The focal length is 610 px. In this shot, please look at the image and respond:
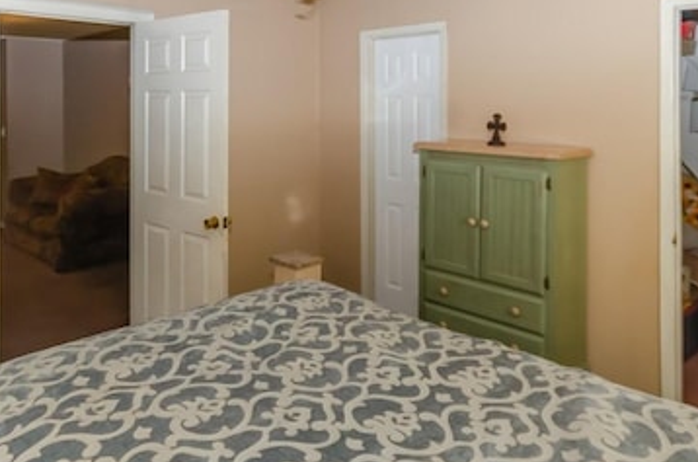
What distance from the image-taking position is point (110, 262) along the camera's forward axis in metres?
5.87

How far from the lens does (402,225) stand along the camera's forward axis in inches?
163

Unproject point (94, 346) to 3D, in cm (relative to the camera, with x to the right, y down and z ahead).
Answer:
(-79, 35, 184)

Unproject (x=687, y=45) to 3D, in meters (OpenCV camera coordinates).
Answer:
(2.04, -1.14, 3.94)

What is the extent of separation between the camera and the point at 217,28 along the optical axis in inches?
115

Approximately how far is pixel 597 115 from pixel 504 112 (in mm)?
504

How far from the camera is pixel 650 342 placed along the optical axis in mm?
3203

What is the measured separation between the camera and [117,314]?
4.45m

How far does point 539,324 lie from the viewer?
313 cm

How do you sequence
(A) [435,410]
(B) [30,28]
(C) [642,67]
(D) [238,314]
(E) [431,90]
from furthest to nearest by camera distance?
(B) [30,28] > (E) [431,90] > (C) [642,67] > (D) [238,314] > (A) [435,410]

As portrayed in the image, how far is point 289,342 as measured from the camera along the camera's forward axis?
1.95 m

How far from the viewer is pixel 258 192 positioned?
13.4 feet

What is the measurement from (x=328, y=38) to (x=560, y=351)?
254cm

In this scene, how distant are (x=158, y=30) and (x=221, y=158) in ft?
2.94

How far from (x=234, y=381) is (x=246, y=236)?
2414mm

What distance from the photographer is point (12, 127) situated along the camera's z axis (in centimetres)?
687

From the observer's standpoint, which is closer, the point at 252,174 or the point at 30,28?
the point at 252,174

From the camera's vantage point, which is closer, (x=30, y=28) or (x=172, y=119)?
(x=172, y=119)

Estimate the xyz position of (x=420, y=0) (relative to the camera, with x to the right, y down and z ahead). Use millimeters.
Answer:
(430, -1432, 3791)

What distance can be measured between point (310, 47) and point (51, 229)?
10.4 ft

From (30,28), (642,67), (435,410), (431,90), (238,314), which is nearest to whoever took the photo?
(435,410)

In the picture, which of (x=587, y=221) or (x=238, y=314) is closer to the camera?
(x=238, y=314)

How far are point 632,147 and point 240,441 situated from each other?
8.30 ft
